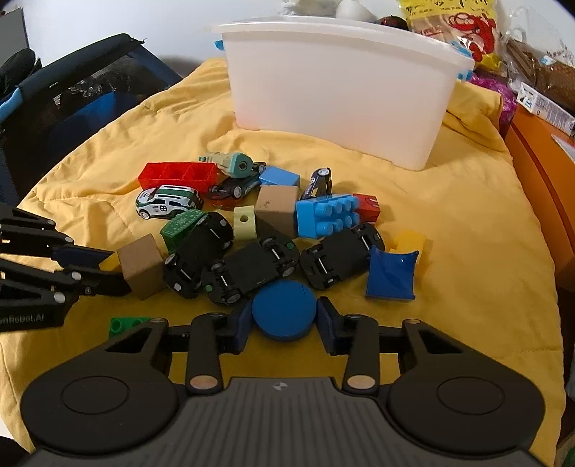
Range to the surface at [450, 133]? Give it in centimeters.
around 32.3 cm

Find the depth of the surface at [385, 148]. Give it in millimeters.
around 262 mm

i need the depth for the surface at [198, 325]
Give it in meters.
around 0.086 m

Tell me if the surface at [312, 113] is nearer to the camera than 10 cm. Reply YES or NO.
NO

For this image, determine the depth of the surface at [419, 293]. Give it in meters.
around 0.168 m

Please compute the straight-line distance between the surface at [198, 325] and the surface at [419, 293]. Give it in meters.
around 0.148 m

